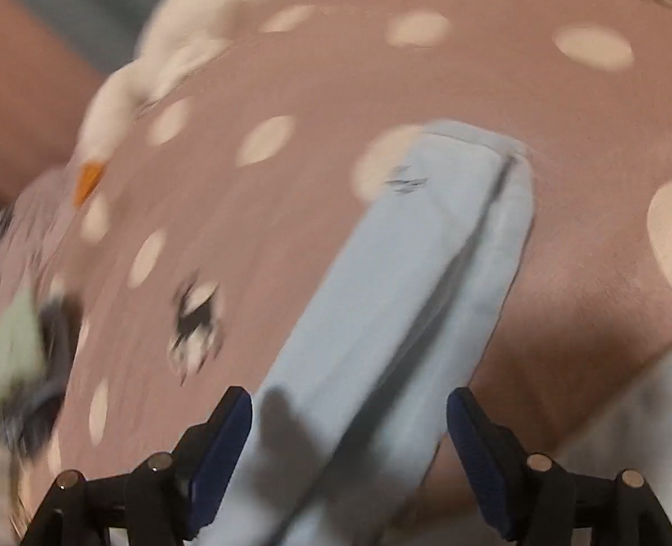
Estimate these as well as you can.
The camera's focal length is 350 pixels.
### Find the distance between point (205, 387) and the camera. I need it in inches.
8.5in

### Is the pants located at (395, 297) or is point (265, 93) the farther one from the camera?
point (265, 93)

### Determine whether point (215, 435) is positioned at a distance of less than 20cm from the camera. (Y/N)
Y

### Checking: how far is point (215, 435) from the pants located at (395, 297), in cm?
8.2cm

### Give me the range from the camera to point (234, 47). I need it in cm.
36.9cm

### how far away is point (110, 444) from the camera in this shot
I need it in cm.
25.8cm

